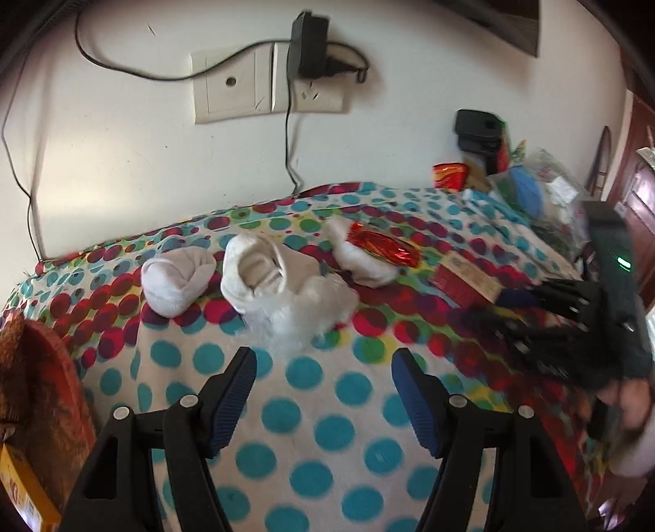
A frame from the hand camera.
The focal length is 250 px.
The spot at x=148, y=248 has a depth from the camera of 234 mm.
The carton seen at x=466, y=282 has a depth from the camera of 190 mm.
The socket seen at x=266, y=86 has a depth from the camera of 199 mm.
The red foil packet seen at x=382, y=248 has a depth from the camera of 194 mm.
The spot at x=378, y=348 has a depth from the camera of 178 mm.
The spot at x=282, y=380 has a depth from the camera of 157 mm.
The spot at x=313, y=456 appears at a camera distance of 123 mm.
